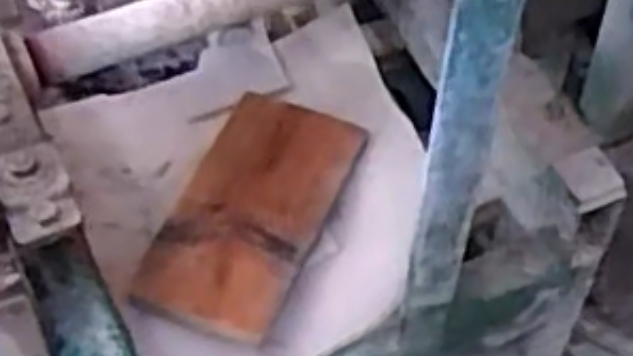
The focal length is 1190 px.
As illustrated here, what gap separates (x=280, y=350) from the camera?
101.0cm

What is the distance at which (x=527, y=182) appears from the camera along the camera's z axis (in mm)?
1114

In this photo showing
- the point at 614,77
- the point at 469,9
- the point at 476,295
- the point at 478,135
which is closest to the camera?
the point at 469,9

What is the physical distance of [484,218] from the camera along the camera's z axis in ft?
3.77

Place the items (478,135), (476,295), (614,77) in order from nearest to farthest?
(478,135) < (614,77) < (476,295)

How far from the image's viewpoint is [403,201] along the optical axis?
3.555 ft

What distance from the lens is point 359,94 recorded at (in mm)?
1138

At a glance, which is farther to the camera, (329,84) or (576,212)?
(329,84)

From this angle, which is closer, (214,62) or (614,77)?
(614,77)

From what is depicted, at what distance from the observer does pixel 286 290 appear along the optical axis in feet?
3.30

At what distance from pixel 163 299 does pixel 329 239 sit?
0.525ft

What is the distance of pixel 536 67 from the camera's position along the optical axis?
3.484 ft

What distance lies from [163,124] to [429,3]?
0.29 metres

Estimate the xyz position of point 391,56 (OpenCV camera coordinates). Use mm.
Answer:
(77, -125, 1231)

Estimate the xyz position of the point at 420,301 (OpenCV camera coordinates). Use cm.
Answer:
(8.6, 10.2, 97.5)

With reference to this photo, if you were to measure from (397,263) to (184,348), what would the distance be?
198 millimetres

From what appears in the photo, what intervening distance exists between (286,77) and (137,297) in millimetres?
272

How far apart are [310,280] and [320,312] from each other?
0.122ft

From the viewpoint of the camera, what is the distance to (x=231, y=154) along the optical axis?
3.634 ft

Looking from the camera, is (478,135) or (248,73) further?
(248,73)

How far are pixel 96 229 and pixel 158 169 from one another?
88 millimetres

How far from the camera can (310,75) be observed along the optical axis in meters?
1.15

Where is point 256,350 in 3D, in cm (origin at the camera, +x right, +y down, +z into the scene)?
(-5.0, 14.5, 100.4)
